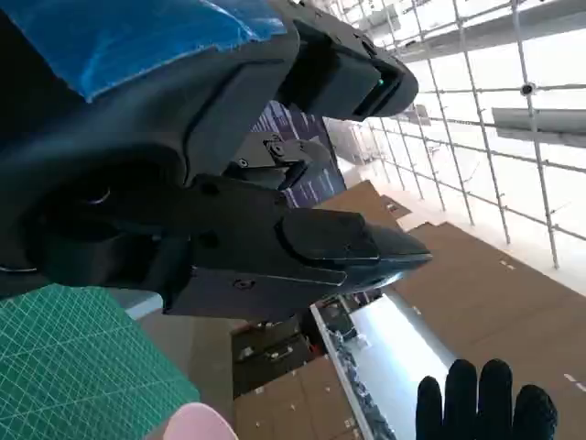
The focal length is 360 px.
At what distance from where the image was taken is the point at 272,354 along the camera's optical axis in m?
2.821

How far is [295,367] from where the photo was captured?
2.590 m

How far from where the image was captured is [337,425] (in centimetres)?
201.0

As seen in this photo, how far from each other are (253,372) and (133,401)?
2.501m

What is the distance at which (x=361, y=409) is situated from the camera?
2144mm

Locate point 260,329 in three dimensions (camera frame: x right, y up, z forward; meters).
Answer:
(-0.278, -0.952, 3.192)

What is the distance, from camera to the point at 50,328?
321mm

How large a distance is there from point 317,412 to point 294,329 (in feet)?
2.991

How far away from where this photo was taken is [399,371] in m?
2.438

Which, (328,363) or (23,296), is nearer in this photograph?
(23,296)

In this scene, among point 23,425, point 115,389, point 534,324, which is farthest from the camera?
point 534,324

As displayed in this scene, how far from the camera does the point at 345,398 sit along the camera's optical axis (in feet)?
7.091

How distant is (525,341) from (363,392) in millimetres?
1013

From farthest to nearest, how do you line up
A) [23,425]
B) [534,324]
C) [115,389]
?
[534,324]
[115,389]
[23,425]

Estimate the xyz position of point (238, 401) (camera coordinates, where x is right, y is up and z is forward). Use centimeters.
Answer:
(-36.9, -123.5, 247.0)

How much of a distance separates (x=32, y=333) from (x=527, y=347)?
7.582ft

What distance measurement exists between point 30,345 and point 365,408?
2305 mm

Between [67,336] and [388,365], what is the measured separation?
252.5 centimetres

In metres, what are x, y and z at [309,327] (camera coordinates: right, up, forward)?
(0.141, -0.865, 2.951)

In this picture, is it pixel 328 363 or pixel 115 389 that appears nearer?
pixel 115 389

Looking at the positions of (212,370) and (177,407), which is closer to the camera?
(177,407)

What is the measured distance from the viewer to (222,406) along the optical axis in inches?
92.66

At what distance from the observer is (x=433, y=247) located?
320.9 cm
